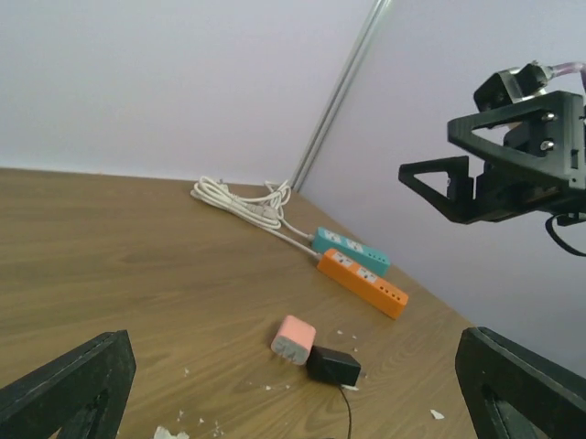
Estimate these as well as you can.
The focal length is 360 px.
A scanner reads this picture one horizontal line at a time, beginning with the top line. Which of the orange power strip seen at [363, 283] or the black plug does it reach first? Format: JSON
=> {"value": "the orange power strip"}
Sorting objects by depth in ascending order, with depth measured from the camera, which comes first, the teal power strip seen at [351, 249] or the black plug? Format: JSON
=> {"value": "the black plug"}
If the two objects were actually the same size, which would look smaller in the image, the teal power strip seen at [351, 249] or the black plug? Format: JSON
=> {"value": "the teal power strip"}
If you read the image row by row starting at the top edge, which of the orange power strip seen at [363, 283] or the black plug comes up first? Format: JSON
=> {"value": "the orange power strip"}
